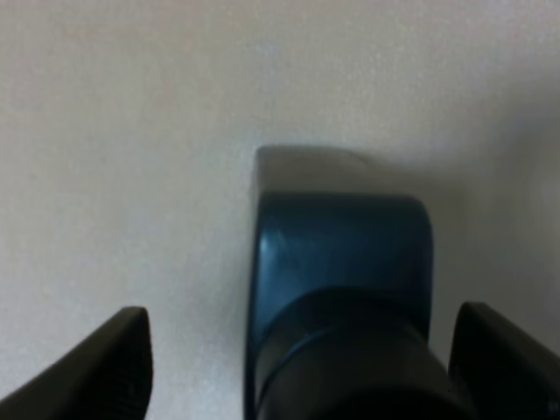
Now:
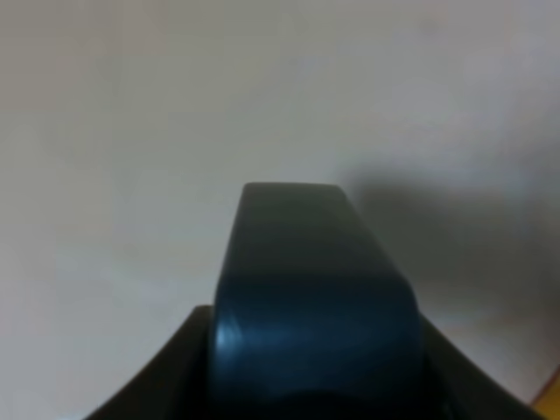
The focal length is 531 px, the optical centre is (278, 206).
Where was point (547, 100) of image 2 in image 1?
out of view
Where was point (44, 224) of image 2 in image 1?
[163, 209]
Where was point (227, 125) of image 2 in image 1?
[468, 156]
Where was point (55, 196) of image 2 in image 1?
[192, 175]
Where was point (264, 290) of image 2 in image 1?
moved
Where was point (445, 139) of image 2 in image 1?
out of view
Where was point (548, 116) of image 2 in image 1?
out of view
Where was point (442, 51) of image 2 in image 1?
out of view
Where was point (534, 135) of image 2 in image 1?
out of view
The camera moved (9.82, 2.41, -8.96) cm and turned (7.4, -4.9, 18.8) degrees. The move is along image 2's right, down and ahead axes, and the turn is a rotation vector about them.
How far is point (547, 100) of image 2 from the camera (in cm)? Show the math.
Match in image 1: out of view, so can't triangulate
Estimated depth ≈ 26.3 cm
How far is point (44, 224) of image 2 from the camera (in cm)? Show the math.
Match in image 1: (163, 209)
Lens distortion: small
Corrected for the turn = (163, 209) rotated by (-7.4, 4.9, -18.8) degrees = (226, 306)
Shift in x = 226 - 44 = 182 px
Pixels from centre = 226 - 278 = -52 px
Depth = (focal length × move right - pixels from centre × move ahead) / shift = (531 × 9.82 - (-52) × (-8.96)) / 182 = (5214.42 - 465.92) / 182 = 4748.5 / 182 = 26.1 cm
